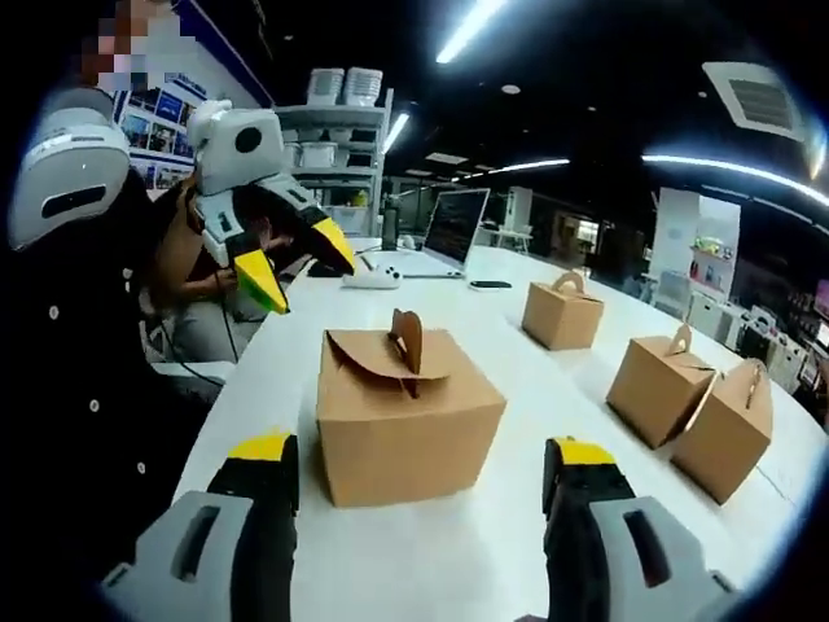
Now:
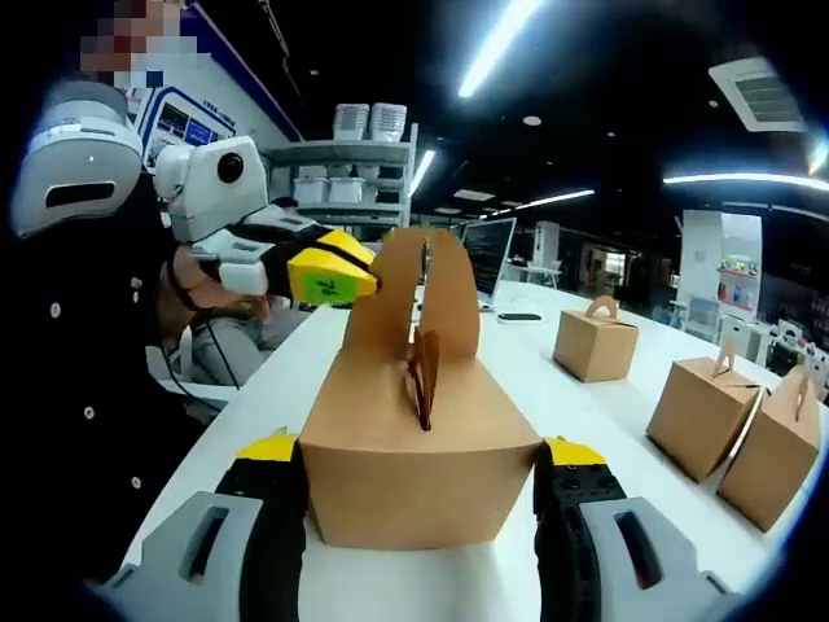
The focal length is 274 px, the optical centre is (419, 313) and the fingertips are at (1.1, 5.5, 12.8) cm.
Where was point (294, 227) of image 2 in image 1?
[299, 205]
